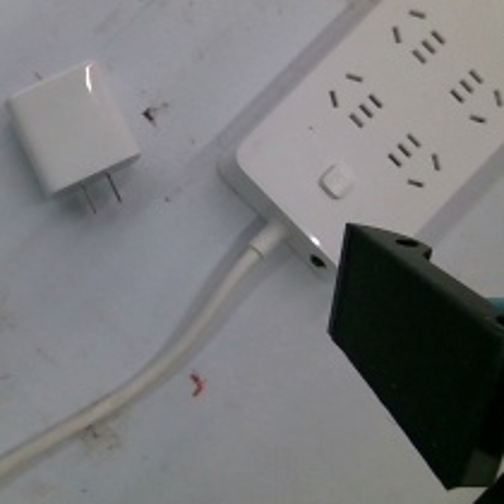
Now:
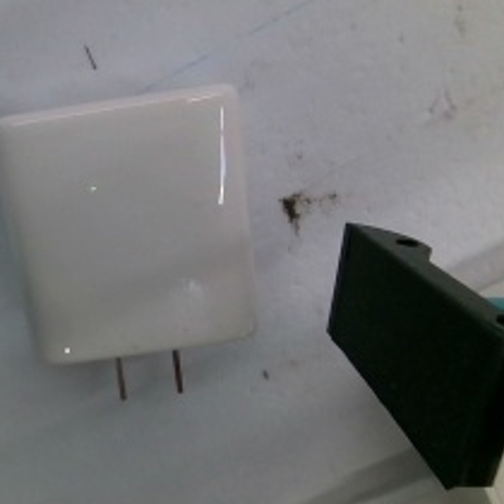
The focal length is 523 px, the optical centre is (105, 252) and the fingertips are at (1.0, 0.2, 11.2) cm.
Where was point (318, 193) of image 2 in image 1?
[157, 105]
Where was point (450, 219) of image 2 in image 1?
[221, 99]
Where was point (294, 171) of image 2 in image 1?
[143, 99]
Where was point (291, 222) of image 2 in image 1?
[151, 122]
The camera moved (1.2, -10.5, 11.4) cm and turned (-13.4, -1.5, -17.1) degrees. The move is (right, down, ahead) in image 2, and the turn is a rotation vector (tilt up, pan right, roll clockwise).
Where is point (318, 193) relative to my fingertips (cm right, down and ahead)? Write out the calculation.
Match in image 1: (157, 105)
Lens distortion: small
Without the rotation = (157, 105) rotated by (13.4, 1.5, 17.1) degrees = (241, -11)
Shift in y = -11 - 193 = -204 px
Pixels from centre = -11 - 252 = -263 px
Depth = (focal length * move down - pixels from centre * move ahead) / shift = (523 * (-10.5) - (-263) * 11.4) / (-204) = (-5491.5 - (-2998.2)) / (-204) = -2493.3 / (-204) = 12.2 cm
Right of the camera = (x - centre x) * depth / focal length = (318 - 105) * 12.2 / 523 = 5.0 cm
Down from the camera = (y - centre y) * depth / focal length = (193 - 252) * 12.2 / 523 = -1.4 cm
From the fingertips = (right, down, depth) - fingertips = (5.0, -1.4, 12.2) - (1.0, 0.2, 11.2) = (4.0, -1.6, 1.0) cm
Between the fingers? maybe
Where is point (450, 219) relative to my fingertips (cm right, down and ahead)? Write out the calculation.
Match in image 1: (221, 99)
Lens distortion: small
Without the rotation = (221, 99) rotated by (13.4, 1.5, 17.1) degrees = (311, 3)
Shift in y = 3 - 219 = -216 px
Pixels from centre = 3 - 252 = -249 px
Depth = (focal length * move down - pixels from centre * move ahead) / shift = (523 * (-10.5) - (-249) * 11.4) / (-216) = (-5491.5 - (-2838.6)) / (-216) = -2652.9 / (-216) = 12.3 cm
Right of the camera = (x - centre x) * depth / focal length = (450 - 105) * 12.3 / 523 = 8.1 cm
Down from the camera = (y - centre y) * depth / focal length = (219 - 252) * 12.3 / 523 = -0.8 cm
From the fingertips = (right, down, depth) - fingertips = (8.1, -0.8, 12.3) - (1.0, 0.2, 11.2) = (7.1, -1.0, 1.1) cm
Between the fingers? no
